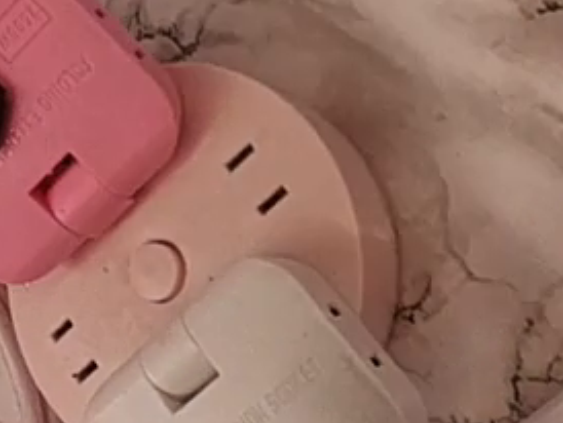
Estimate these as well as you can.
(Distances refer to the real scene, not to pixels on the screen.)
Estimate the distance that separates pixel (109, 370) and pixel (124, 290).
2.0 centimetres
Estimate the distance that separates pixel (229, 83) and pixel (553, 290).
8.9 centimetres
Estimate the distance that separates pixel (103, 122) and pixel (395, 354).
8.9 centimetres
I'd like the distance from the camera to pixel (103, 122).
14.9 centimetres
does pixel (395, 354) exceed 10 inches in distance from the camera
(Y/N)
N
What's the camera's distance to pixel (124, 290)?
16.6 centimetres
